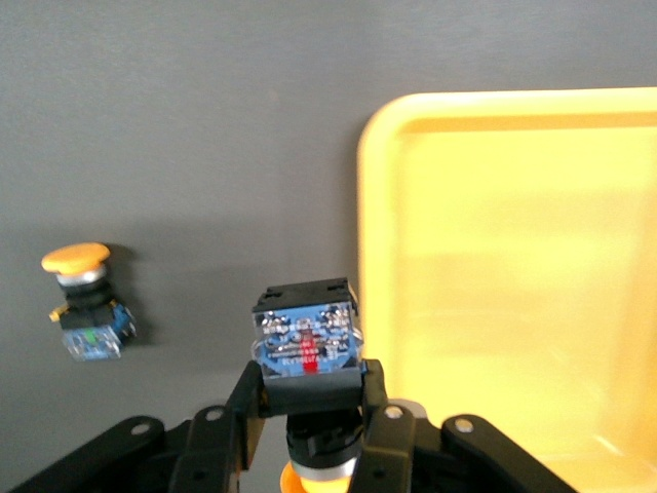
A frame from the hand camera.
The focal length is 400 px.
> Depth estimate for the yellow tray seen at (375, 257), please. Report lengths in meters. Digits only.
0.259
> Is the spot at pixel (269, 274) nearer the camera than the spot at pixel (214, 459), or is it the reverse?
spot at pixel (214, 459)
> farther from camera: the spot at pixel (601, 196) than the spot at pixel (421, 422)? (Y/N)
Y.
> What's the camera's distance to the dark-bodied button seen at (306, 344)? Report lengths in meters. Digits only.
0.136
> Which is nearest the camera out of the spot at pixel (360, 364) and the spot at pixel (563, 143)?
spot at pixel (360, 364)
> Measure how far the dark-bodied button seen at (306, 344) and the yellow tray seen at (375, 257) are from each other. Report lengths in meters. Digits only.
0.131
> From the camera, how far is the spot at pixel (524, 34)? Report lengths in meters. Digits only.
0.252
